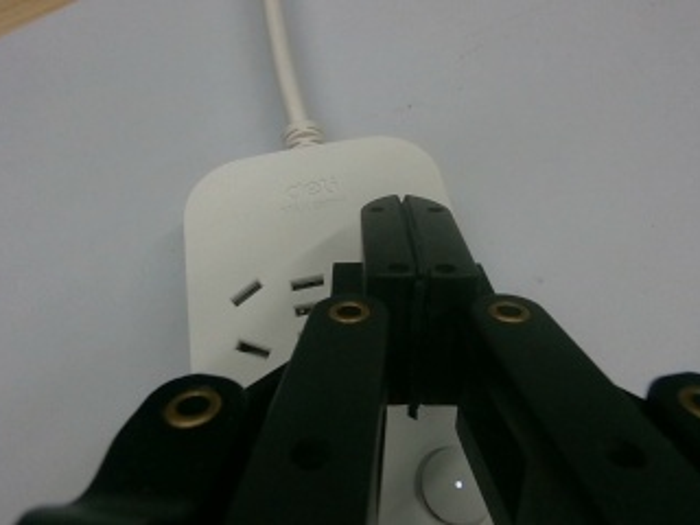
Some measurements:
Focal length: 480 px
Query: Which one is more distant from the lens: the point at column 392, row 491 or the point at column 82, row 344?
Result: The point at column 82, row 344.
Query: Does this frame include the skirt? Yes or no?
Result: No.
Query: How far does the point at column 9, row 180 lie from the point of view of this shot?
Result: 16.7cm.
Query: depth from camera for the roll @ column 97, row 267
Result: Not in view.
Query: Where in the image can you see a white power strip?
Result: column 267, row 219
